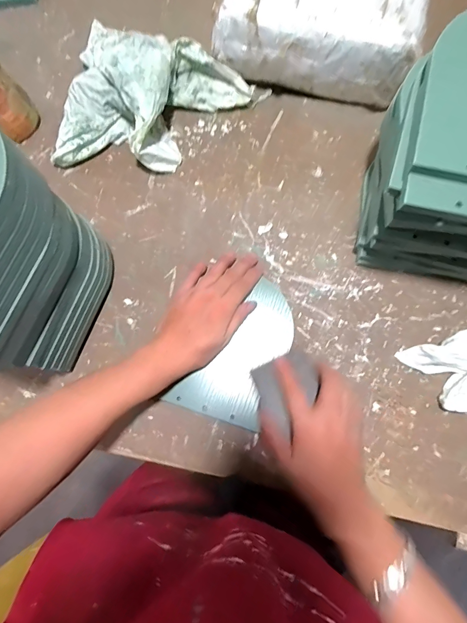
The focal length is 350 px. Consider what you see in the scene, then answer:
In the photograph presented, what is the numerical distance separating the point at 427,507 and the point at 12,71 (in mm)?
782

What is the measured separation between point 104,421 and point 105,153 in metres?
0.357

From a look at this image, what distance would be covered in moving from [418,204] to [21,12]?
2.080 feet

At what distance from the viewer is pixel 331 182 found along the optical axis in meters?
0.455

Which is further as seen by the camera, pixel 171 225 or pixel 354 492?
pixel 171 225

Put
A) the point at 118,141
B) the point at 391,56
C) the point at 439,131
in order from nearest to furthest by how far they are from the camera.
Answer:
1. the point at 439,131
2. the point at 391,56
3. the point at 118,141

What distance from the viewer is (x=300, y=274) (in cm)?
43.1

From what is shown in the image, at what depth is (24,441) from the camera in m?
0.277

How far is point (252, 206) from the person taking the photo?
1.484 feet

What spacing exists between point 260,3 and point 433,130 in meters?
0.259

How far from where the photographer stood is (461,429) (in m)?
0.391

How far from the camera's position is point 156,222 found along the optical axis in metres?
0.451

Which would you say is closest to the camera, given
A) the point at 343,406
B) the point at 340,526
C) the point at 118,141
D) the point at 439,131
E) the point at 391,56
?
the point at 439,131

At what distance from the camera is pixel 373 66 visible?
15.97 inches

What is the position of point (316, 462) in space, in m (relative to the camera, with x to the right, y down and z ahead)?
(0.078, 0.142, 0.327)

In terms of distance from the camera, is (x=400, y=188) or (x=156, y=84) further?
(x=156, y=84)

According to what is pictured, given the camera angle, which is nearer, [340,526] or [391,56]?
[340,526]

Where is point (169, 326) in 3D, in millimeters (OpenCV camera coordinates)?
(-69, 16, 376)

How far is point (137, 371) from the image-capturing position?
34.4cm

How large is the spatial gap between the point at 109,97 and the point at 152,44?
8.0 centimetres

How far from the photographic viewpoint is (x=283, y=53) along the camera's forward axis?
0.408 meters

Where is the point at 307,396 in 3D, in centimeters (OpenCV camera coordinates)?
(7.5, 8.5, 35.1)

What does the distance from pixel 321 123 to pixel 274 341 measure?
30.5cm
